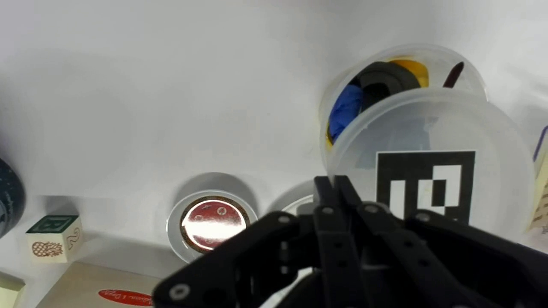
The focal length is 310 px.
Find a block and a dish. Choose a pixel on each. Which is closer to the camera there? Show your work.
Block: pixel (53, 237), depth ≈ 26.5 cm
Dish: pixel (174, 231), depth ≈ 30.0 cm
Comparison: 26.5 < 30.0
Closer to the camera: block
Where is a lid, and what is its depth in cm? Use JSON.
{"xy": [430, 132], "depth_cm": 17.7}
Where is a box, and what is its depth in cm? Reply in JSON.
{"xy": [96, 284], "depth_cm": 29.1}
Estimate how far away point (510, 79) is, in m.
0.283
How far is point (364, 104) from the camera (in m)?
0.229
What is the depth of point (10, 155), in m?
0.273
